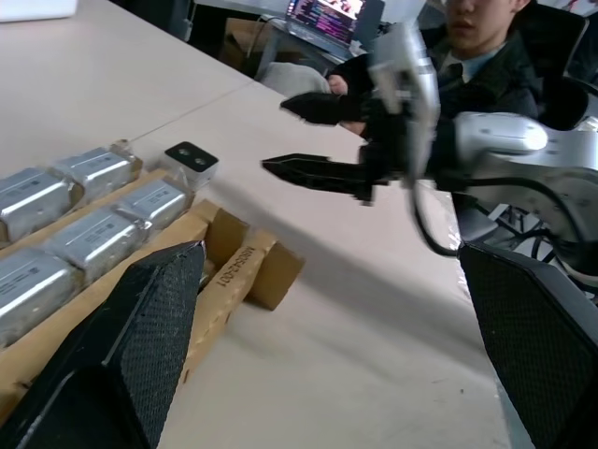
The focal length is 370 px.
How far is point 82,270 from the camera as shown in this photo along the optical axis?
0.576 ft

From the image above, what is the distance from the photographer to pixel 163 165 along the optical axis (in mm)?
326

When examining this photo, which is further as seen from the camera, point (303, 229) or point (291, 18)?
point (291, 18)

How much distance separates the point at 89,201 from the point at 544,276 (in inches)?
9.03

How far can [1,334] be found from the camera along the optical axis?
14.1cm

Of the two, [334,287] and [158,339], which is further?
[334,287]

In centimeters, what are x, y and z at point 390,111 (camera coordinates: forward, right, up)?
(23.6, 5.9, 7.4)

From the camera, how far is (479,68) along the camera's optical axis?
0.895 metres

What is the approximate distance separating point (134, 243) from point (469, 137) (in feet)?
0.761

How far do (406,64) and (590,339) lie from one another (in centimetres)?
18.3

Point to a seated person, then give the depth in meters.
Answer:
[486, 38], 0.865 meters

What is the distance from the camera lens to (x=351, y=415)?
0.700 ft

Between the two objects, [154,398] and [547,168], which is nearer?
[154,398]

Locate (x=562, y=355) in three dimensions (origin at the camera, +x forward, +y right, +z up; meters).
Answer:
(0.063, 0.046, -0.022)

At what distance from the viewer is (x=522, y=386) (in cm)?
7.3

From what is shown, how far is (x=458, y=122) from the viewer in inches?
10.47

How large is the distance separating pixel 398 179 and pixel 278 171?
9.1 cm

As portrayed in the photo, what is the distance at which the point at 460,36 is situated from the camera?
87.1 cm
